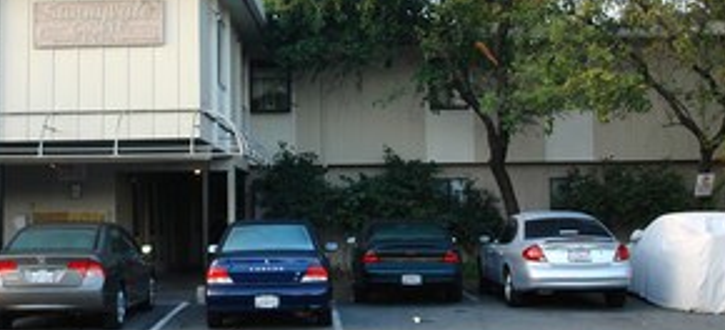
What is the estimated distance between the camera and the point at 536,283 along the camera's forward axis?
629 inches

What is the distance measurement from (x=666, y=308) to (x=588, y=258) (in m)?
1.70

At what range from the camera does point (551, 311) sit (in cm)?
1629

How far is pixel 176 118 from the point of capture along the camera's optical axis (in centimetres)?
1729

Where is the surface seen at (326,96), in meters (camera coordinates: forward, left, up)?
(25.09, 0.87, 1.63)

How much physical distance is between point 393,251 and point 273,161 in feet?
24.6

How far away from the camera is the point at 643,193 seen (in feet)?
79.5

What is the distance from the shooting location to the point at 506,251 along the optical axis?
1723 centimetres

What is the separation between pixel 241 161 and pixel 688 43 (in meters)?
8.75

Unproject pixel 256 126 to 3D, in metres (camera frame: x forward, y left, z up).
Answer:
(24.97, 2.53, 0.92)

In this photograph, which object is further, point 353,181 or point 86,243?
point 353,181

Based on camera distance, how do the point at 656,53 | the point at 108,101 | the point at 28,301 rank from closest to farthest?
the point at 28,301 → the point at 108,101 → the point at 656,53

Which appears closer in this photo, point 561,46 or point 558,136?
point 561,46

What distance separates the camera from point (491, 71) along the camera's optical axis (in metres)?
23.4

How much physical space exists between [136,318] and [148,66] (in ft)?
14.3

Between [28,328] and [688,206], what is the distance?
15.5 metres

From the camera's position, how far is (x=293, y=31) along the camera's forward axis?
23.2 meters

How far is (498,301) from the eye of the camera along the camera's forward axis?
17813 millimetres

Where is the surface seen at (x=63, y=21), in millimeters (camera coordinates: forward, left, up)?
(17446, 5042, 2425)

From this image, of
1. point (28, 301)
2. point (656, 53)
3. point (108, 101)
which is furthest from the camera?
point (656, 53)

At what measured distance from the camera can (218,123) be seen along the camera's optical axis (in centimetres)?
1831

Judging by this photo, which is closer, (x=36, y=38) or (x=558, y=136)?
(x=36, y=38)

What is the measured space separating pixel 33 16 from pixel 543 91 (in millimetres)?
9072
